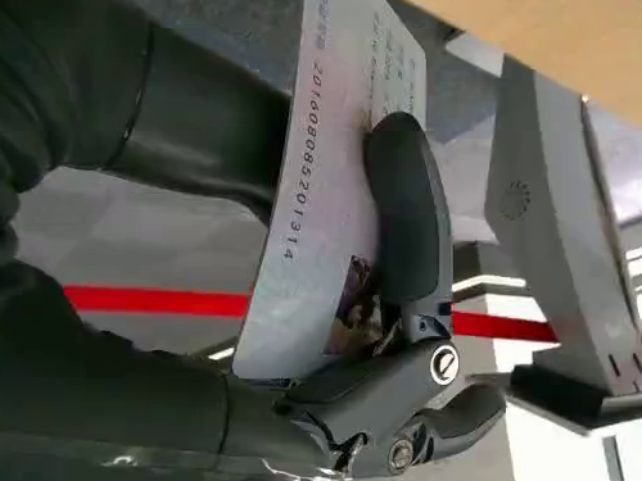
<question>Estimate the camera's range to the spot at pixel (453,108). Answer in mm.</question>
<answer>1877 millimeters</answer>
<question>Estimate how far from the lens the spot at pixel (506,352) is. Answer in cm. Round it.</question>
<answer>324 centimeters</answer>
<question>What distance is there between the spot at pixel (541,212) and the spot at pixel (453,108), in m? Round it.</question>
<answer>0.76 meters</answer>
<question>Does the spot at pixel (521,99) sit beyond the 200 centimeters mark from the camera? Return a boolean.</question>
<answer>false</answer>
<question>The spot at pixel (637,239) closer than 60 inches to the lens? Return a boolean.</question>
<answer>false</answer>
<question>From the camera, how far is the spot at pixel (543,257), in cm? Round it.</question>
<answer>120 centimeters</answer>
